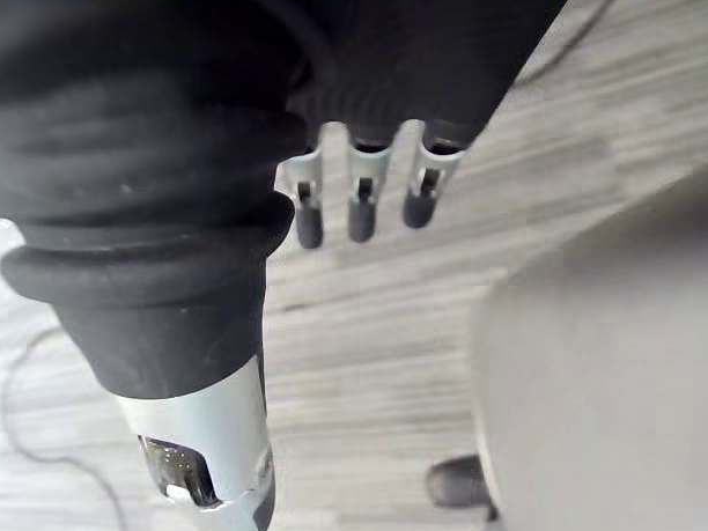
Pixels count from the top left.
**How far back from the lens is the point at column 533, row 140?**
52.9 cm.

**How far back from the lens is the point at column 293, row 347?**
60.3 cm.

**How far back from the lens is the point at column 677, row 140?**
47.4 cm.

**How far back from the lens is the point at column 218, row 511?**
5.8 cm.

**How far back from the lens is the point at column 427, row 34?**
6.4 cm.

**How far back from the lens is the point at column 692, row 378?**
10.4 cm.

